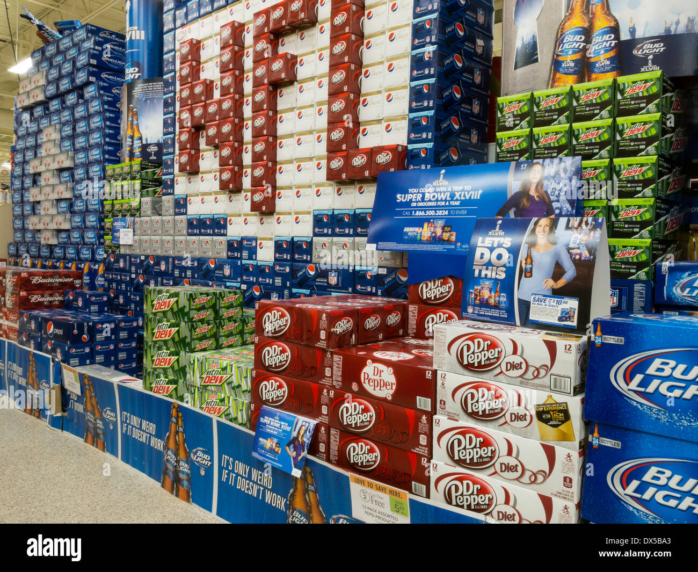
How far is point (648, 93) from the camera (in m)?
2.422
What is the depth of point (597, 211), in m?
2.467
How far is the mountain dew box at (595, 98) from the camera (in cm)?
253.9
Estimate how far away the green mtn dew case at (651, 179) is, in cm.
239.8
